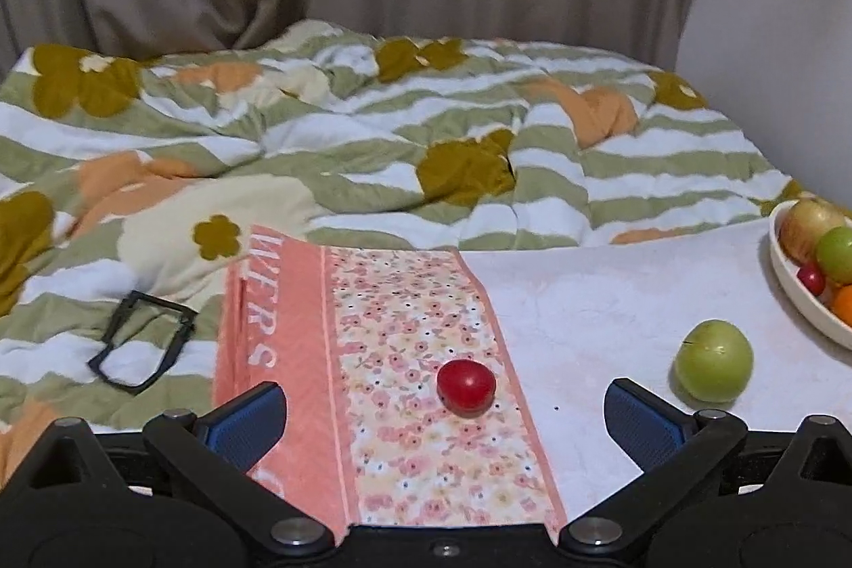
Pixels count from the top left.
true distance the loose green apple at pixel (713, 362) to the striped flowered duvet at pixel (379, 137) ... 0.65 metres
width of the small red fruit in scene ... 0.04 metres
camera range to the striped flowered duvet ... 0.80 metres
